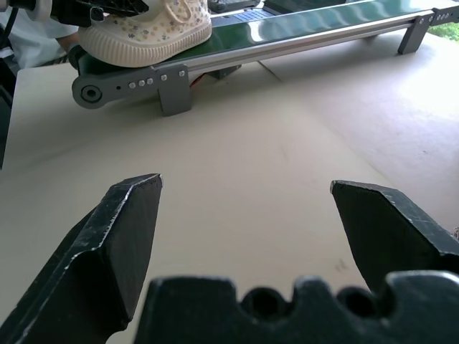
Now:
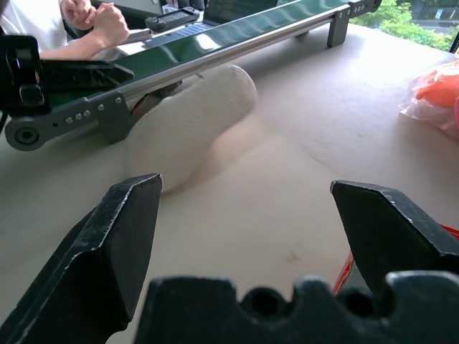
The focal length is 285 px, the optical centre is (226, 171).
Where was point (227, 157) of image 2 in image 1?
[281, 150]
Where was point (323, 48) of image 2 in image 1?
[392, 54]
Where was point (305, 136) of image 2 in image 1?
[365, 143]
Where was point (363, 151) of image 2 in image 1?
[427, 169]
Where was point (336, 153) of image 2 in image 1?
[396, 166]
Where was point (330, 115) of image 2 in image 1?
[394, 126]
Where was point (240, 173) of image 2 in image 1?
[293, 168]
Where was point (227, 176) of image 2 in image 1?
[280, 169]
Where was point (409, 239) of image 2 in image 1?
on the gripper
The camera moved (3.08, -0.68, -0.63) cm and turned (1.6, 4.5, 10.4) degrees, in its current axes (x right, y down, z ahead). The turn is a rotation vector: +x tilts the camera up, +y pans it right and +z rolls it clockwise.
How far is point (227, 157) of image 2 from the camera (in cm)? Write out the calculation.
Match in image 1: (281, 150)
Lens distortion: small
With the camera's turn undone = (281, 150) rotated by (-1.6, -4.5, -10.4) degrees = (254, 151)
Parallax in x = 254 - 227 = 27 px
Pixels from centre = 254 - 226 = 28 px
Depth = (focal length * move right - pixels from centre * move ahead) / parallax = (285 * 3.08 - 28 * (-0.63)) / 27 = (877.8 - (-17.64)) / 27 = 895.44 / 27 = 33.2 cm
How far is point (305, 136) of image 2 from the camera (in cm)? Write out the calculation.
Match in image 1: (365, 143)
Lens distortion: small
With the camera's turn undone = (365, 143) rotated by (-1.6, -4.5, -10.4) degrees = (332, 130)
Parallax in x = 332 - 305 = 27 px
Pixels from centre = 332 - 226 = 106 px
Depth = (focal length * move right - pixels from centre * move ahead) / parallax = (285 * 3.08 - 106 * (-0.63)) / 27 = (877.8 - (-66.78)) / 27 = 944.58 / 27 = 35.0 cm
